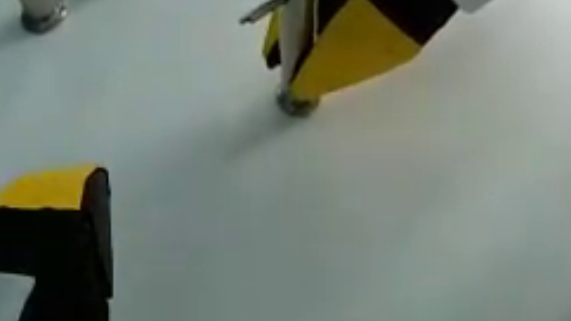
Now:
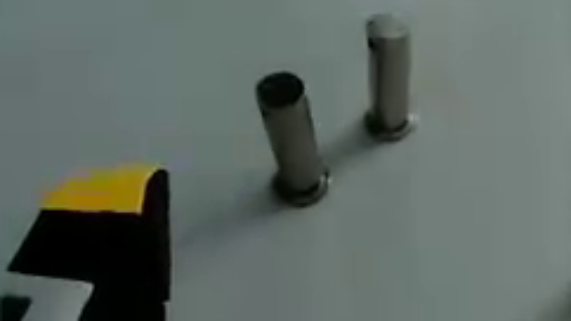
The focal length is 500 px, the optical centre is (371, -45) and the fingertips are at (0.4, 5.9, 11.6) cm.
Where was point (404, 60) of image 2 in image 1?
out of view
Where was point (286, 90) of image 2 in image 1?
out of view
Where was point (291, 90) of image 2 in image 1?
out of view
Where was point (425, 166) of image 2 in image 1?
[154, 2]
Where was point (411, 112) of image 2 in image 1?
out of view
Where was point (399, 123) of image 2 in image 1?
out of view
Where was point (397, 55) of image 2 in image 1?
out of view
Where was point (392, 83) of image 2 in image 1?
out of view
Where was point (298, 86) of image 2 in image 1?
out of view
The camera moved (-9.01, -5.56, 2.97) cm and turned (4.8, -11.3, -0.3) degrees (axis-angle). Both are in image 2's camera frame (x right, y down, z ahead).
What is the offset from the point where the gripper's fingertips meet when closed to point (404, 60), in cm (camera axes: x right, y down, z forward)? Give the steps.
Same point in image 1: out of view, so can't triangulate
Depth ≈ 21.4 cm
Right of the camera = (x - centre x) * depth / focal length = (404 - 371) * 21.4 / 500 = 1.4 cm
Down from the camera = (y - centre y) * depth / focal length = (60 - (-45)) * 21.4 / 500 = 4.5 cm
Offset = (right, down, depth) - fingertips = (1.4, 4.5, 21.4) - (0.4, 5.9, 11.6) = (1.0, -1.4, 9.8) cm
Between the fingers? no
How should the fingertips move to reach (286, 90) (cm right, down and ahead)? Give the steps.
Same point in image 1: out of view, so can't triangulate
Depth ≈ 18.0 cm
Right of the camera ≈ -3.2 cm
Down from the camera ≈ 5.0 cm
Offset = (right, down, depth) - fingertips = (-3.2, 5.0, 18.0) - (0.4, 5.9, 11.6) = (-3.6, -0.9, 6.4) cm
Between the fingers? no
